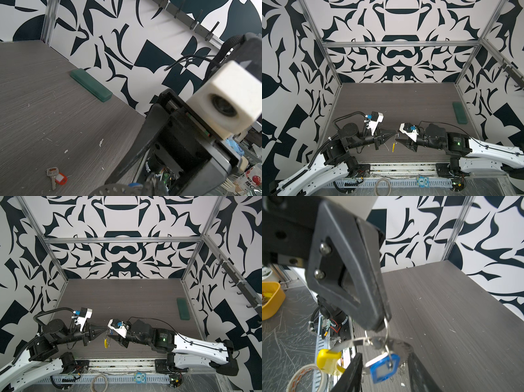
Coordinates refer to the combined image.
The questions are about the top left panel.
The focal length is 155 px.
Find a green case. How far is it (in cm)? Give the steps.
Pixel: (90, 88)
Endpoints: (73, 69), (109, 99)
Span in the image = √((109 − 73)² + (99 − 69)²) = 47 px
True span ≈ 20.5 cm
Depth = focal length × true span / span in the image = 155 × 20.5 / 47 = 67.6 cm
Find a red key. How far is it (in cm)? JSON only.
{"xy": [60, 178], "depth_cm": 38.5}
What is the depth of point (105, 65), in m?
0.813
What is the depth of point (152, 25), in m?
0.686
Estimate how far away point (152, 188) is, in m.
0.083
